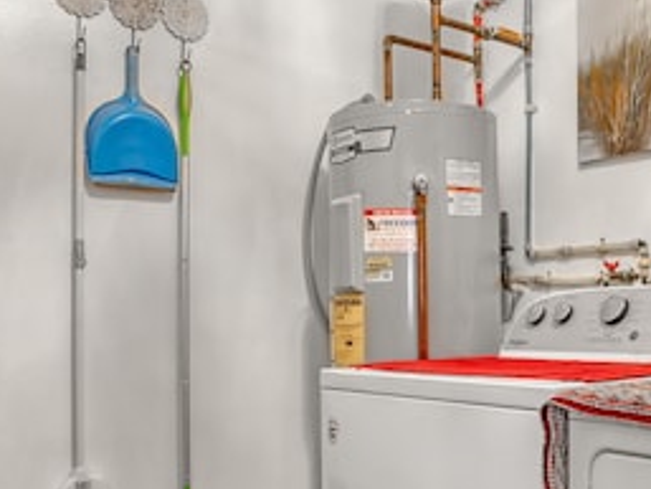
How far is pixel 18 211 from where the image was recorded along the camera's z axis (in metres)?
2.22

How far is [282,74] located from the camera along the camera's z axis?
2.63 m

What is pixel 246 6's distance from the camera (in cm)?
258

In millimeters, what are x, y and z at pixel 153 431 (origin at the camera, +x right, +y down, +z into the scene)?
(-454, 510, 2352)

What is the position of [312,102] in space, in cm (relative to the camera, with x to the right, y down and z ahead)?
(-3, -43, 268)

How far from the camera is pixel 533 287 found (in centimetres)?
247

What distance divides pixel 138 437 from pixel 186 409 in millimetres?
142

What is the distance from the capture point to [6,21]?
224 cm

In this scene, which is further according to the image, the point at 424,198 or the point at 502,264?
the point at 502,264

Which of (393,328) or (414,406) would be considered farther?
(393,328)

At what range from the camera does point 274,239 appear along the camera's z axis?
2.59 meters

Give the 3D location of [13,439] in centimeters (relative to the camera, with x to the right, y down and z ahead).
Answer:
(-74, 48, 217)

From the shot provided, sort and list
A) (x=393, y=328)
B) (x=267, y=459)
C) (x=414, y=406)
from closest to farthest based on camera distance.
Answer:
(x=414, y=406)
(x=393, y=328)
(x=267, y=459)

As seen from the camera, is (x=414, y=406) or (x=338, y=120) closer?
(x=414, y=406)

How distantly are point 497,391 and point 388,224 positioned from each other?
0.80 metres

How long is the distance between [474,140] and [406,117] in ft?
0.64

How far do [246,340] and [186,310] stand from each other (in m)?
0.21

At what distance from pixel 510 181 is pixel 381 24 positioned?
2.24 feet

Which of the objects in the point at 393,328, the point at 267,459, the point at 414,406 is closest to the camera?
the point at 414,406

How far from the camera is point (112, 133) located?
7.49 feet

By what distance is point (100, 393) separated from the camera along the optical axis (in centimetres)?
228

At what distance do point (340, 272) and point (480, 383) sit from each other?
825 millimetres

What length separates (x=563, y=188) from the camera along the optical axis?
242cm
